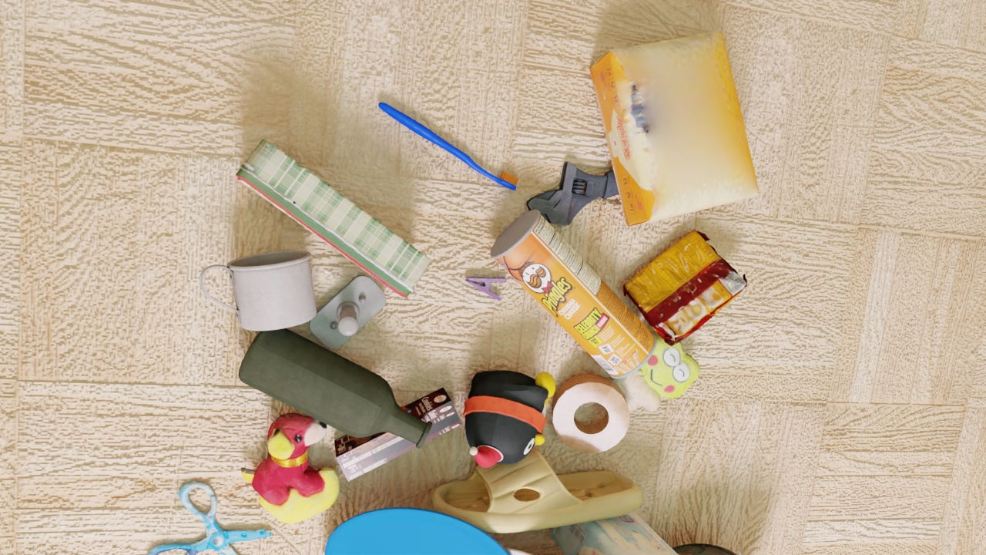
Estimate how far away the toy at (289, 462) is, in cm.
79.0
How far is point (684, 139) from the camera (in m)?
0.77
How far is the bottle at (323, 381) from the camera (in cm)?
75.9
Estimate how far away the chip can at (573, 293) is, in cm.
83.0
